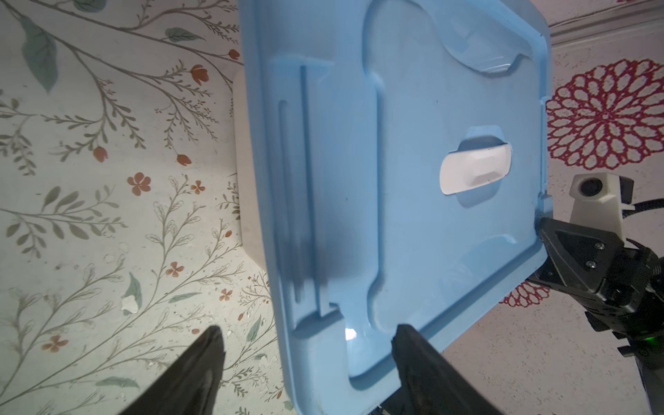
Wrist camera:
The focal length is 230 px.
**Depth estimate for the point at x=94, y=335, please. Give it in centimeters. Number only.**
18.8

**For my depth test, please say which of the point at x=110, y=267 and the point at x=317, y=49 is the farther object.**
point at x=110, y=267

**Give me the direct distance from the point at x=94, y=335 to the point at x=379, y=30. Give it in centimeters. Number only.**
28.2

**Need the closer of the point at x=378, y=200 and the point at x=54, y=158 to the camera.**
point at x=378, y=200

